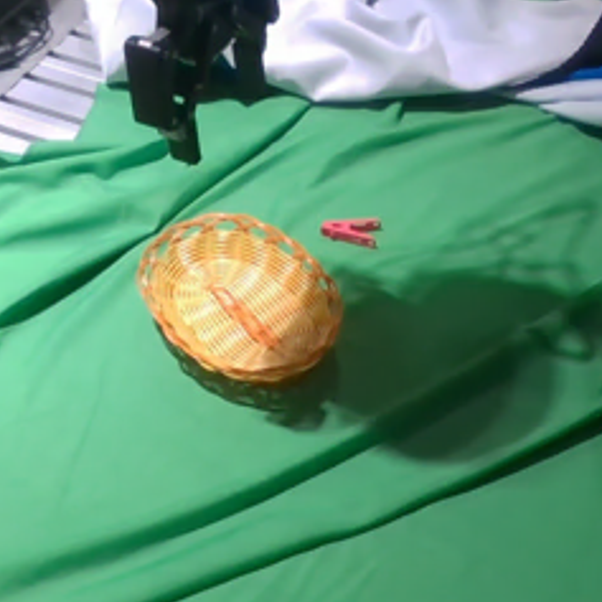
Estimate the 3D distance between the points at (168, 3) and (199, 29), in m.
0.031
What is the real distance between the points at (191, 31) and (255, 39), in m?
0.083
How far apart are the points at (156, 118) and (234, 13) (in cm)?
8.9
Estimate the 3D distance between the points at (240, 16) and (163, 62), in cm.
7.9
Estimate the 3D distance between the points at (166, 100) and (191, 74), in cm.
3.0
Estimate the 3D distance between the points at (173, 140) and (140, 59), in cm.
7.2
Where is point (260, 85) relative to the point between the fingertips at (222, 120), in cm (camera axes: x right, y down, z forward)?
2.5, -3.0, 1.9
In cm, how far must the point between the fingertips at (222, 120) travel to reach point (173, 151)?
5.6
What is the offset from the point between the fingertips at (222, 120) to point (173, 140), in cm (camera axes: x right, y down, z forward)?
-2.6, 2.4, -4.9
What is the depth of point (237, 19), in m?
0.776
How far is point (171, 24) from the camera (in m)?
0.741
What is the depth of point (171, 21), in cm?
73.8
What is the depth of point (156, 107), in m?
0.757
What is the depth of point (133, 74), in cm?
73.8
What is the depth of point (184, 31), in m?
0.739
